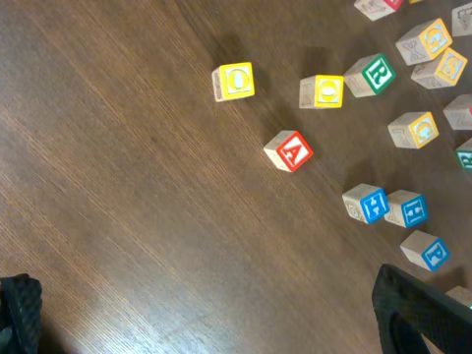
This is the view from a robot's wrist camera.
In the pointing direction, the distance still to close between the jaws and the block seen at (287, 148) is 22.1 centimeters.
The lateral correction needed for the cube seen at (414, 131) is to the right.
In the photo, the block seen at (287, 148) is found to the right of the gripper.
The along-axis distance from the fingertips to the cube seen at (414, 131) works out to 25.3 centimeters.
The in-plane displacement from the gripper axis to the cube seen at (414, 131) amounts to 23.1 centimeters right and 3.1 centimeters down.
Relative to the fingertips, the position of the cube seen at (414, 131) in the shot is higher.
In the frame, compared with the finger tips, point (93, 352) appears lower.
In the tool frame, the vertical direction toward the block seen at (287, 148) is down.
